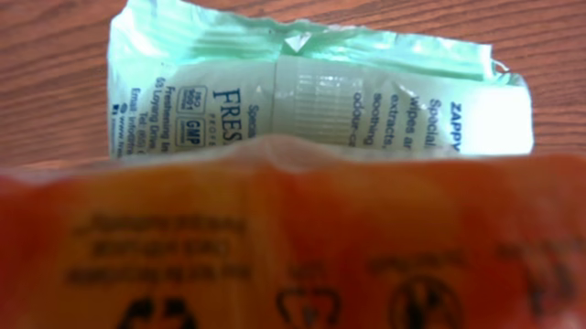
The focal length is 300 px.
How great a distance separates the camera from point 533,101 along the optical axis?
253 mm

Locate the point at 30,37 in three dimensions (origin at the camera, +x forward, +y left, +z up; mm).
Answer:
(217, 193, 94)

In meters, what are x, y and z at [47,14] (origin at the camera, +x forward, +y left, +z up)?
(0.219, 0.183, 0.112)

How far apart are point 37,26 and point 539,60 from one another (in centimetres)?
40.4

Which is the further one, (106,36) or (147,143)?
(106,36)

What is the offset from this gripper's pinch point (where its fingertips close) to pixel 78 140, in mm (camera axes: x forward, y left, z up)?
(122, 157, 52)

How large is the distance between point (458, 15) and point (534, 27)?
70mm

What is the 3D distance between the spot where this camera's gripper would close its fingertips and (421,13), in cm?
24.6

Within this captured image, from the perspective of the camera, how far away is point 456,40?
0.741ft

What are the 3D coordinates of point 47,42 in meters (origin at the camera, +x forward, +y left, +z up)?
(0.218, 0.182, 0.091)

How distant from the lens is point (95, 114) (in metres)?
0.22

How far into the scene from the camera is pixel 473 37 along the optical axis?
0.25 m

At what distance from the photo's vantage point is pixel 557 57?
257 millimetres

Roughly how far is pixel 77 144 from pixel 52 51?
0.07 metres

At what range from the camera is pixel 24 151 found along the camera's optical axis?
0.699 ft

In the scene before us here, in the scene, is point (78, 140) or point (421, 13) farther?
point (421, 13)

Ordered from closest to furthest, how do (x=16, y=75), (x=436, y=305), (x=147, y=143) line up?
(x=436, y=305) < (x=147, y=143) < (x=16, y=75)

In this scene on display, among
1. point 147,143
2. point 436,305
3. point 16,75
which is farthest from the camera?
point 16,75

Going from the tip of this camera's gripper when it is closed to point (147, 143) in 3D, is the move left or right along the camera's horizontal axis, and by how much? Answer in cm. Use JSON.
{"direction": "left", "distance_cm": 5.2}

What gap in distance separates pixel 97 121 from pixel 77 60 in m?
0.05

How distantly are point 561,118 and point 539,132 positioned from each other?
25mm

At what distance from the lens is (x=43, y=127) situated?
0.705ft

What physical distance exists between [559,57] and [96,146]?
388 millimetres

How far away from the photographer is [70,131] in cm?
21.6

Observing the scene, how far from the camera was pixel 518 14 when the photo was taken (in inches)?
10.05

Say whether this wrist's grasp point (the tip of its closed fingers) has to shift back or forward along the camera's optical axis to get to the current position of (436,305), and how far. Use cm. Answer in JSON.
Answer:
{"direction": "back", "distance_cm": 4.3}

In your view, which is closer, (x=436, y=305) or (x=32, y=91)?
(x=436, y=305)
